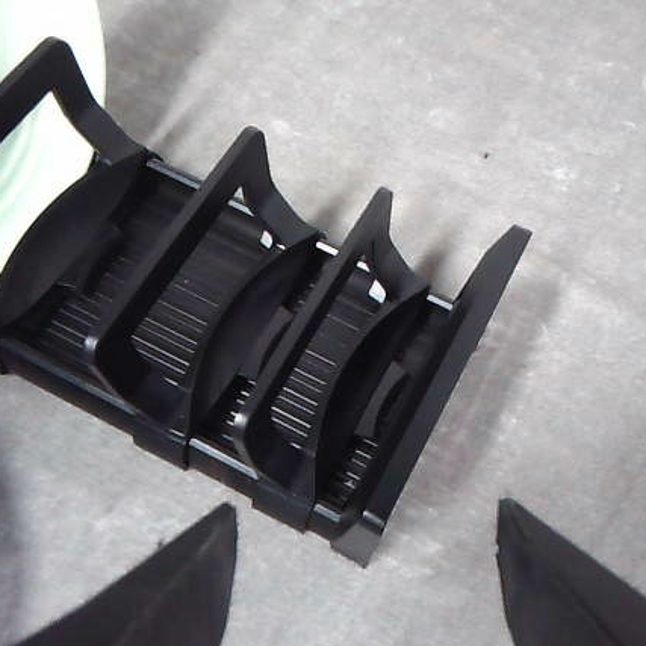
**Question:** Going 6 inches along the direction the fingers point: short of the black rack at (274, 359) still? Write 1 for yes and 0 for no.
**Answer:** 0

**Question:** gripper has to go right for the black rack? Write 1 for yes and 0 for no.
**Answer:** 0

